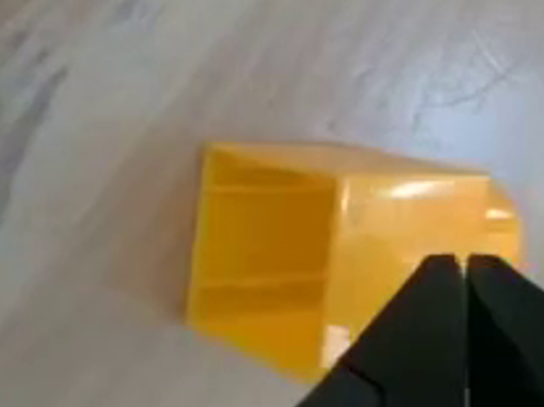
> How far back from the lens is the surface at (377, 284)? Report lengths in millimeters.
Depth: 124 mm.
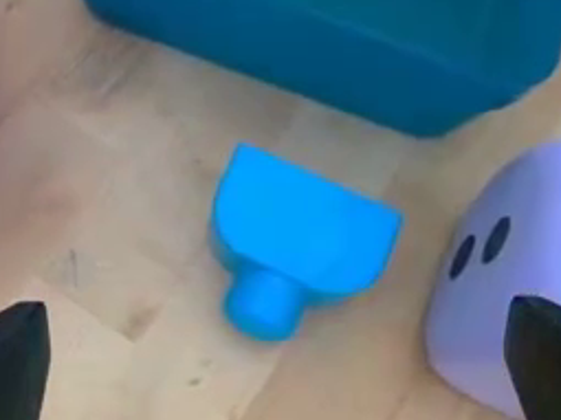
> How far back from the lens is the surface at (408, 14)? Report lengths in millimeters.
Depth: 317 mm.
